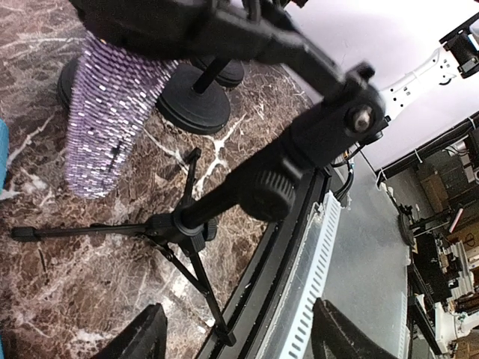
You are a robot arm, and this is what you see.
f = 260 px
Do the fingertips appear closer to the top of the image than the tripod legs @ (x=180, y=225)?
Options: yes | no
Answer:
no
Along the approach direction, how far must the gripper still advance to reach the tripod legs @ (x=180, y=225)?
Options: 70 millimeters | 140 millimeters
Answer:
70 millimeters
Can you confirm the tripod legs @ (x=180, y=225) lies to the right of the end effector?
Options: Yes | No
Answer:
No
